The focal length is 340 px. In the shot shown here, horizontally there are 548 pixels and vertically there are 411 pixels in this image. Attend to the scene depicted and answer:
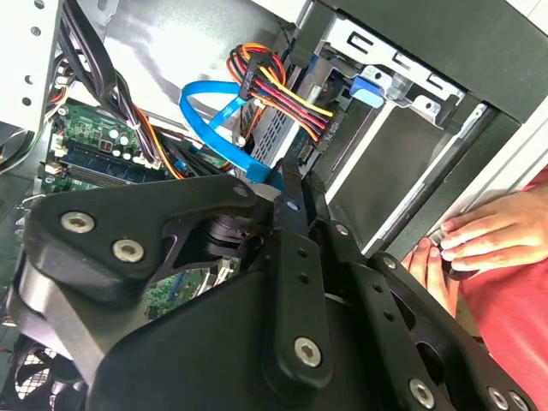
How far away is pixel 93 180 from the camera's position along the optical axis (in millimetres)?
319

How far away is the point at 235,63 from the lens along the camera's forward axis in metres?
0.181

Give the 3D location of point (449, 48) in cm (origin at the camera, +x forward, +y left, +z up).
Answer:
(15.1, -7.9, 7.0)

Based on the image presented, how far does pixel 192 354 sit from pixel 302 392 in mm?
21

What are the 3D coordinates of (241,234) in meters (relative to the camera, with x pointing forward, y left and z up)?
(0.115, 0.011, -0.011)

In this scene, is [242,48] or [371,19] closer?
[371,19]

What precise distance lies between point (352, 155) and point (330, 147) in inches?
0.58

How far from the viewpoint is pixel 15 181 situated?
12.50 inches

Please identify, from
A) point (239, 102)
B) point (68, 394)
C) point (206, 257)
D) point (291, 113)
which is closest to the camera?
point (206, 257)

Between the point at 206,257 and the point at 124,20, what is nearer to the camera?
the point at 206,257

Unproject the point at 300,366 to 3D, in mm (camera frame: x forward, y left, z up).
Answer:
(62, -5, -30)

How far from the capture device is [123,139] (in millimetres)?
304

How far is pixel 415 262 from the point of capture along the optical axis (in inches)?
18.51

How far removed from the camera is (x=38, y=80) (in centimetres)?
14.2

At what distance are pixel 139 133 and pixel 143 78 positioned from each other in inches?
3.10

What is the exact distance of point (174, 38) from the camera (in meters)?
0.287

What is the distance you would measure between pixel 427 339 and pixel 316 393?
0.056m

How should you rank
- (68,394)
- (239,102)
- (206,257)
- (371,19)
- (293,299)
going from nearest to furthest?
(293,299) → (206,257) → (371,19) → (239,102) → (68,394)

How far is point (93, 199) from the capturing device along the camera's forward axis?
7.9 centimetres

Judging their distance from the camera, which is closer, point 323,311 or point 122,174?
point 323,311

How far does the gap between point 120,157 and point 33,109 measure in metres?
0.169

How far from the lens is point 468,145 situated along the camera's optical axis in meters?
0.184

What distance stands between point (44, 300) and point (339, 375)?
0.064 meters
